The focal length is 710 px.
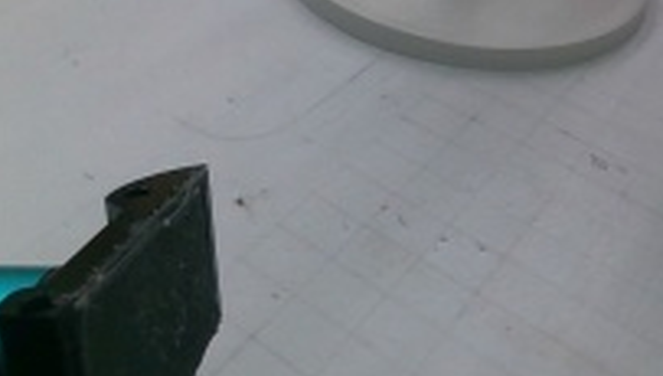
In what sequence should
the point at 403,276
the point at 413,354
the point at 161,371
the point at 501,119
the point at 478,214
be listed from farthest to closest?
the point at 501,119
the point at 478,214
the point at 403,276
the point at 413,354
the point at 161,371

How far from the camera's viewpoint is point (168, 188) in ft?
0.306

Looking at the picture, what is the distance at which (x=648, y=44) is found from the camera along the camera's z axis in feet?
1.144

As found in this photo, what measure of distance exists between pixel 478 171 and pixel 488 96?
0.050 meters

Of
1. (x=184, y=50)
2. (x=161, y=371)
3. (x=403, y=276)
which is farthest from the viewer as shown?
(x=184, y=50)

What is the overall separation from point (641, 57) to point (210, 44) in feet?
0.692

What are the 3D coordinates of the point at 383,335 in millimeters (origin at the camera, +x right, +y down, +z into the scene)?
(17, 47, 227)

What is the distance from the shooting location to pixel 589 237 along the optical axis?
0.257 metres

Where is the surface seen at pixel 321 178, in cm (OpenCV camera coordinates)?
(-0.3, -0.4, 27.5)

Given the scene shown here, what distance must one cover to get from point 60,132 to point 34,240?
5.5 centimetres

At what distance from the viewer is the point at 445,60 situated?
12.85 inches

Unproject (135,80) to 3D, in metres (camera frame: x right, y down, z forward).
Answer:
(-0.082, -0.046, 0.313)

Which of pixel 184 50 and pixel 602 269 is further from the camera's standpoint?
pixel 184 50

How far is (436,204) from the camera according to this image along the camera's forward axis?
26.7 centimetres

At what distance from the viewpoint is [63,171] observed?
0.899 feet

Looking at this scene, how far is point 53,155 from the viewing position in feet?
0.919

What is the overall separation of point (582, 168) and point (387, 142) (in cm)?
8.1

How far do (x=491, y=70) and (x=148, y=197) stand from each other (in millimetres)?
261

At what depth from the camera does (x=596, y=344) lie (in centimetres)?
22.5

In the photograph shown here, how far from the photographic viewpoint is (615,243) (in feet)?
0.837

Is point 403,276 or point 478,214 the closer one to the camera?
point 403,276

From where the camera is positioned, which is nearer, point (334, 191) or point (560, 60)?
point (334, 191)

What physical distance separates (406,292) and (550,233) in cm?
6.2
